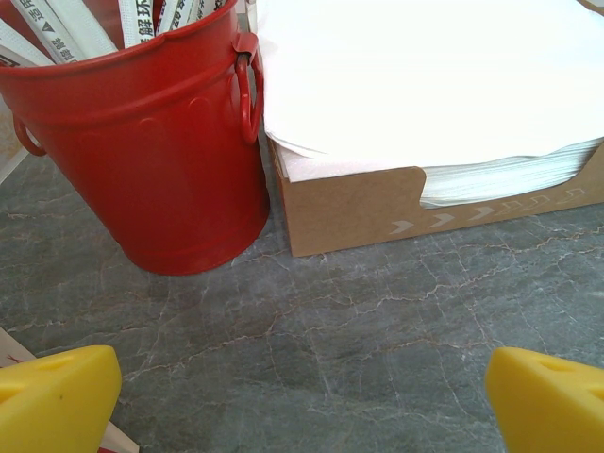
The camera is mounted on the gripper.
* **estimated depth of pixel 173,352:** 17.1 centimetres
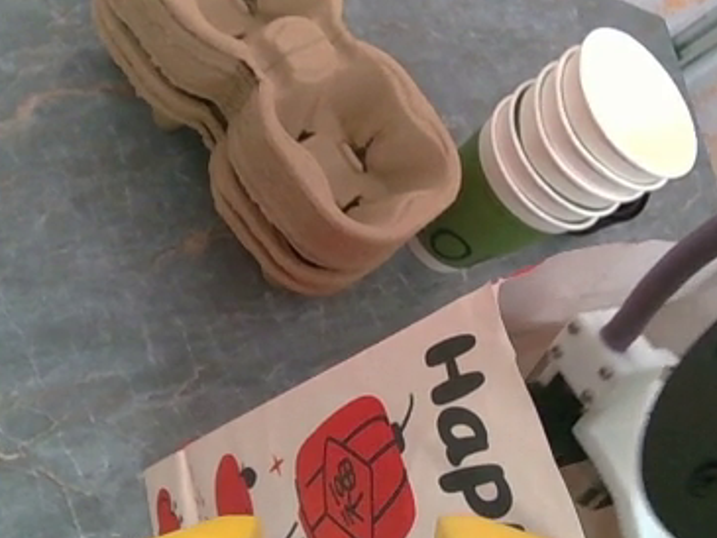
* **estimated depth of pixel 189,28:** 35.3 centimetres
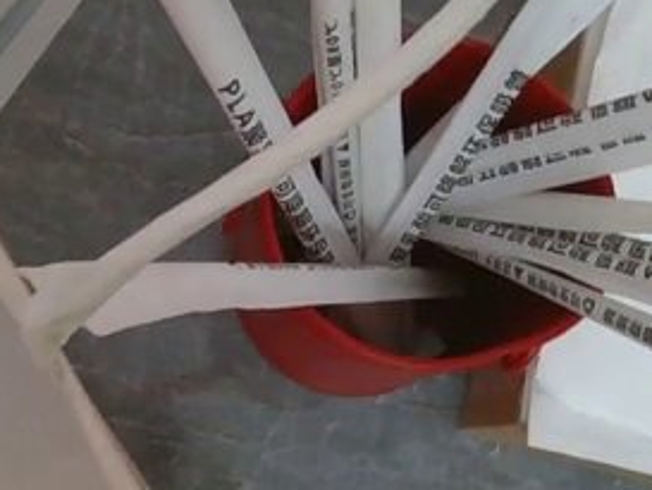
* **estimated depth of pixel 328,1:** 22.1 centimetres
